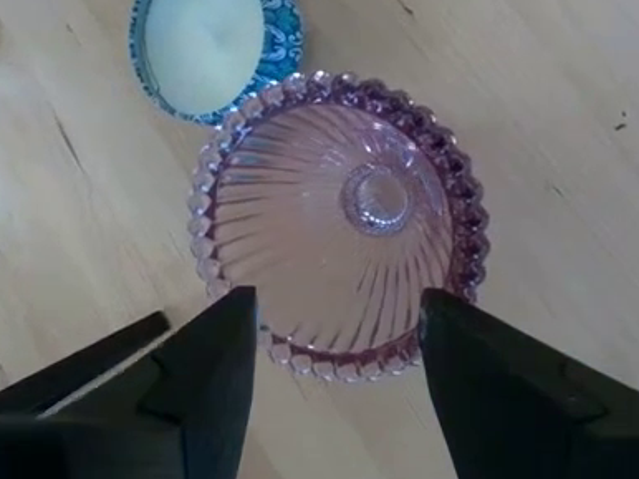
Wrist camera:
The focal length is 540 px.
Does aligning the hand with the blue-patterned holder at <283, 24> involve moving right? No.
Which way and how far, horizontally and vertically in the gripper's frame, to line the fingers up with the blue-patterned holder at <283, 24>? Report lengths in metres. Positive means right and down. (-0.014, -0.054)
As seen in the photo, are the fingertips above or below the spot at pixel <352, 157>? Below.
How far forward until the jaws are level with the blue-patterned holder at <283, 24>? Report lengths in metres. 0.097
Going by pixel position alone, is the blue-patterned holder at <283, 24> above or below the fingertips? Above.
